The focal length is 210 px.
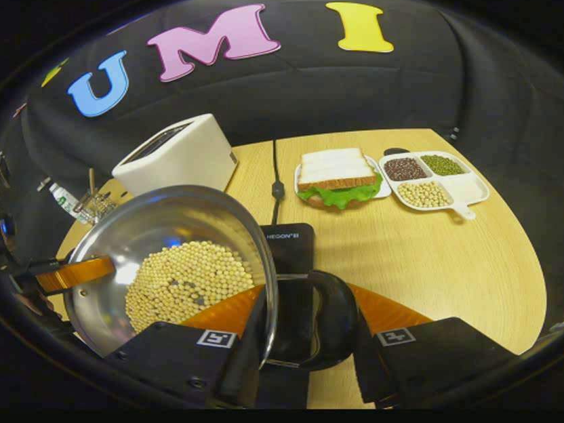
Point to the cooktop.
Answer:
(289, 239)

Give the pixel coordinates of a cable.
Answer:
(277,185)

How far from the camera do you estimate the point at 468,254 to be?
0.148 m

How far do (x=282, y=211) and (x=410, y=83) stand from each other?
61.8cm

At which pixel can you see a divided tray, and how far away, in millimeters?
[465,188], 205 millimeters

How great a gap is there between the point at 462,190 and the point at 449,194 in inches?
1.50

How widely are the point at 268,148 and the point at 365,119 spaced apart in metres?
0.367

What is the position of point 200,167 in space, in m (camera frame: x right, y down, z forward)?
(-0.125, -0.076, 0.289)

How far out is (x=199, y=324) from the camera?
82mm

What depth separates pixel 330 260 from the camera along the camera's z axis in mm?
200

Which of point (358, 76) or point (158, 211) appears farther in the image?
point (358, 76)

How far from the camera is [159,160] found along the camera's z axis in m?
0.220

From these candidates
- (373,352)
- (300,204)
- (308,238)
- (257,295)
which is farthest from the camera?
(300,204)

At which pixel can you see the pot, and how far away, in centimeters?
(167, 229), 22.2 centimeters

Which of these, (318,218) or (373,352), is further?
(318,218)

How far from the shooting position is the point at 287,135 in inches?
25.10

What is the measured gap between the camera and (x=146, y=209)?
20.5 centimetres

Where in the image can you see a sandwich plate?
(339, 178)

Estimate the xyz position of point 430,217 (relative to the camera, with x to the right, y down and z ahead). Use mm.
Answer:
(180, 6, 200)

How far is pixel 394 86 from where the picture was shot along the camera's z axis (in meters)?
0.428

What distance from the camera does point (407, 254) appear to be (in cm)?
17.8

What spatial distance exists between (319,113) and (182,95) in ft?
1.576
